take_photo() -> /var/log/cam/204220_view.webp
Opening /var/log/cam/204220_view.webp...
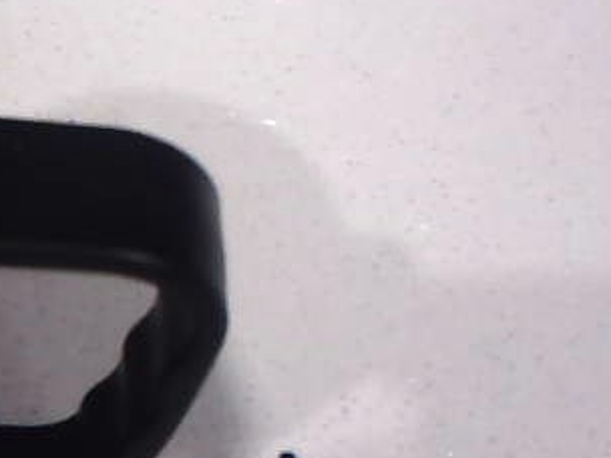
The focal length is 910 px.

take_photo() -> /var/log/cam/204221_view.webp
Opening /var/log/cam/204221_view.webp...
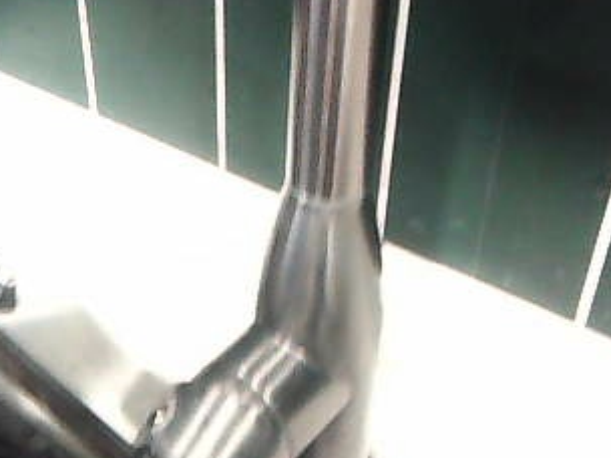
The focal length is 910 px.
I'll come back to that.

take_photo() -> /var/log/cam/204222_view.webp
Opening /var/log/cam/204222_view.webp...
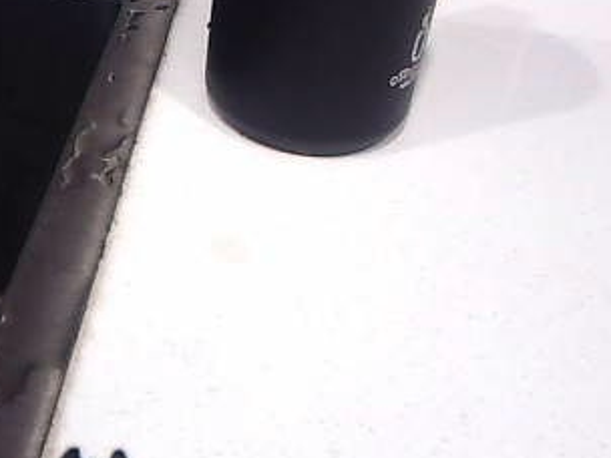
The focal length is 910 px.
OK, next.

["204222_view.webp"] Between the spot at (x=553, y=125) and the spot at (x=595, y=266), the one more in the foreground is the spot at (x=595, y=266).
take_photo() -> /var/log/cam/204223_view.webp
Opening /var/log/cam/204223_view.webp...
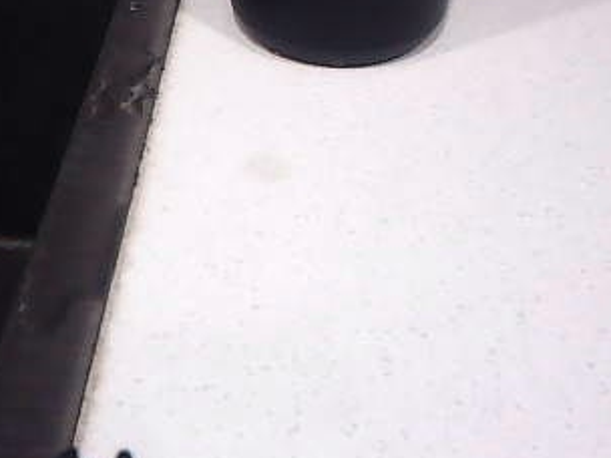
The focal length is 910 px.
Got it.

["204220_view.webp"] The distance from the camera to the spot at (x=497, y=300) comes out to 22.3 centimeters.
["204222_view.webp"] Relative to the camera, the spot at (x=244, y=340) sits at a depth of 27.2 centimeters.
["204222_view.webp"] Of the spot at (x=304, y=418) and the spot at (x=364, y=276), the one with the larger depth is the spot at (x=364, y=276).
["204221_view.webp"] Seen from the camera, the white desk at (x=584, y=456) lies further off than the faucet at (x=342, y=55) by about 13.1 centimeters.
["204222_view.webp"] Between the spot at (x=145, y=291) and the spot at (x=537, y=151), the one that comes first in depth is the spot at (x=145, y=291).
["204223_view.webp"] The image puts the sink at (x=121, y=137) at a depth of 29.0 centimeters.
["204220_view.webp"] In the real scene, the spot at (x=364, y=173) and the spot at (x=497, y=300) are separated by 4.4 centimeters, point to point.
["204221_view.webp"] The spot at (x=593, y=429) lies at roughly 35.2 centimeters from the camera.
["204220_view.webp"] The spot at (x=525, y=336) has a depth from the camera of 21.9 centimeters.
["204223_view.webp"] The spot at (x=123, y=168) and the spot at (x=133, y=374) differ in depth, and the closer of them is the spot at (x=133, y=374).
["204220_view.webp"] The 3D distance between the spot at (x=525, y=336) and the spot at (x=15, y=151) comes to 15.1 centimeters.
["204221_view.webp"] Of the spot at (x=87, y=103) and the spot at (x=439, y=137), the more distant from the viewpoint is the spot at (x=87, y=103).
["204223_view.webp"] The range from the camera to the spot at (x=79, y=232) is 25.7 centimeters.
